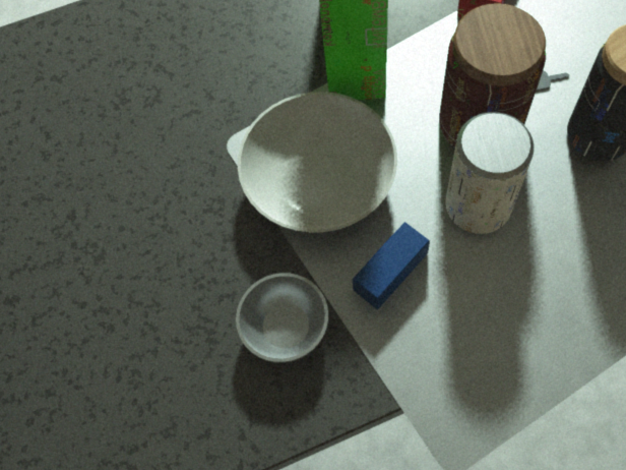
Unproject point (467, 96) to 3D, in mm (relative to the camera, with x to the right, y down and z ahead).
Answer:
(141, -126, 669)

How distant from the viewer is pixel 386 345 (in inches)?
27.00

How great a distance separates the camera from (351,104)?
0.753 meters

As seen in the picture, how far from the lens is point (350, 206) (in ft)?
2.422

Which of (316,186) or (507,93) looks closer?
(507,93)

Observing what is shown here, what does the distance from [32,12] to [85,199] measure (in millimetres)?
1530

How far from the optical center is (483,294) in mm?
698

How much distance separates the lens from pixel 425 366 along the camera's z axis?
675 millimetres

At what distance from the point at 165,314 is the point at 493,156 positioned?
33.8 centimetres

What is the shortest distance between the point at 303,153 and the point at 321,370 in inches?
8.94

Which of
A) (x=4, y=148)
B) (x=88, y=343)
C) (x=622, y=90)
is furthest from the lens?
(x=4, y=148)

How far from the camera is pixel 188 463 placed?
65.9 centimetres

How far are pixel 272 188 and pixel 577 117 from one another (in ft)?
1.016

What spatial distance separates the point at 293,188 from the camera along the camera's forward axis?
75.5 cm

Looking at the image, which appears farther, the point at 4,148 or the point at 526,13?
the point at 4,148

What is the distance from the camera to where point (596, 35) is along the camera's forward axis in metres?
0.807

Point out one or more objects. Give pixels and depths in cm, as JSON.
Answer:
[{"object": "can", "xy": [488, 171], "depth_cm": 61.4}, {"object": "jar", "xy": [621, 91], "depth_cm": 63.5}, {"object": "bowl", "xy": [282, 317], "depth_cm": 70.1}]

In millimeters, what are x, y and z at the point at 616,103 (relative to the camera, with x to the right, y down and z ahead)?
(272, -118, 651)
